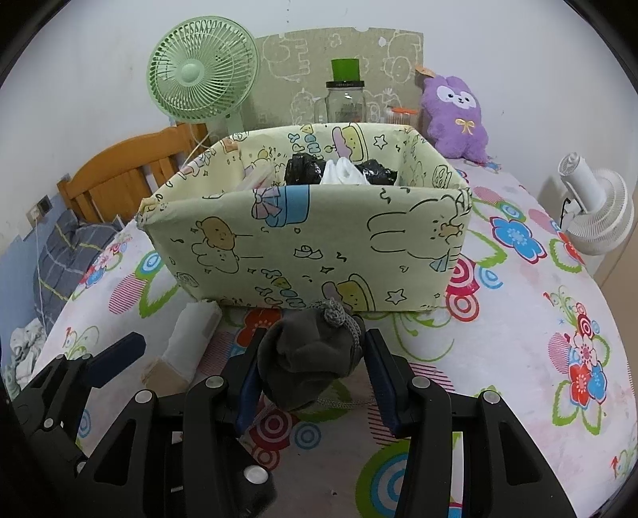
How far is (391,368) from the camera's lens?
86mm

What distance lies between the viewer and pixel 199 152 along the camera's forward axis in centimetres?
56.0

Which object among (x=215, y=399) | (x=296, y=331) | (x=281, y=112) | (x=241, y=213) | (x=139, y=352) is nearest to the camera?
(x=215, y=399)

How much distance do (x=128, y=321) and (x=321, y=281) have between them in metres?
0.199

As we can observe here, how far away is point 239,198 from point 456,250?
11.9 cm

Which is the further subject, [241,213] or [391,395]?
[241,213]

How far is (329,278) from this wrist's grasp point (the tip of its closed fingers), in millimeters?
38

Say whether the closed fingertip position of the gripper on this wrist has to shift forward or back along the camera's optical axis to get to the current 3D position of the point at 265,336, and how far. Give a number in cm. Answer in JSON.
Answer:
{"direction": "back", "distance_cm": 3.5}

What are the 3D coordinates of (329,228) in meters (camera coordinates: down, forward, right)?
(-0.022, 0.120, 0.006)

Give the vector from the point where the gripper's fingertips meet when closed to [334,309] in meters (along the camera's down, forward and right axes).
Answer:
(-0.021, -0.026, 0.006)

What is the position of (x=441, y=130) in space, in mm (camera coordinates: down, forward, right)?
(-282, 379, 245)

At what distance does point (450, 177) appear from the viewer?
117mm

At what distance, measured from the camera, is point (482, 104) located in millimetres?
400

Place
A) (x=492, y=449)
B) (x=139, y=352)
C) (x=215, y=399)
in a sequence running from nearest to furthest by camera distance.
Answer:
(x=492, y=449) → (x=215, y=399) → (x=139, y=352)

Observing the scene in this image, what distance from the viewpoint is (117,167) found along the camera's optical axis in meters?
0.600

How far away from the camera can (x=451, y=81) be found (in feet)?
1.183

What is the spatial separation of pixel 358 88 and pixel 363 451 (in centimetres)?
49.8

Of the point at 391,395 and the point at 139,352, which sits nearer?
the point at 391,395

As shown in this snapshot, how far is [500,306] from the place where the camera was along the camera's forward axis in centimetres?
16.3

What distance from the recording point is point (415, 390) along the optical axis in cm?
7.2

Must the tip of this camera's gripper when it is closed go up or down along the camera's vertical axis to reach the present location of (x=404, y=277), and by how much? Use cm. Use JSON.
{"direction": "up", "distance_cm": 3.4}

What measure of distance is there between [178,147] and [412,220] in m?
0.707

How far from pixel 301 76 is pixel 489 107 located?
47.8cm

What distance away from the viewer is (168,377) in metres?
0.137

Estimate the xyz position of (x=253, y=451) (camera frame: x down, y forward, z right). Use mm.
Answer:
(105, 113, -37)

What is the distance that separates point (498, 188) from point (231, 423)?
1.475 ft

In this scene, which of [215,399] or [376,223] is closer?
[215,399]
